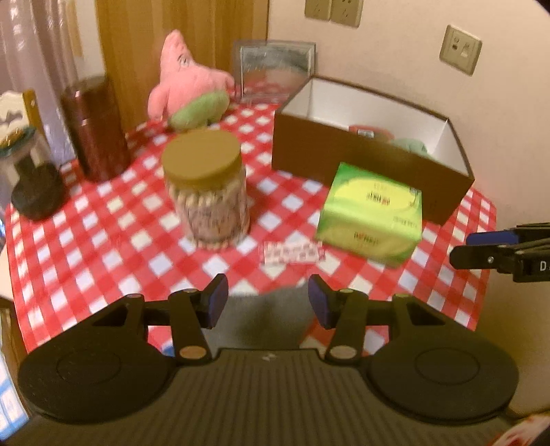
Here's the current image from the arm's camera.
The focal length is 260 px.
Operator: What would you say the width of the jar at (205, 174) is?
Robot: Approx. 9 cm.
Operator: What is the length of the small packet at (274, 253) at its widest or tallest, whichever is longer?
Robot: Approx. 9 cm.
Operator: The small packet at (274, 253) or the gray cloth at (253, 330): which one is nearer the camera?
Robot: The gray cloth.
Operator: In this picture, how far from the camera is the green tissue pack?
Robot: Approx. 29 cm.
Operator: depth of the brown box at (314, 140)
Robot: Approx. 38 cm.
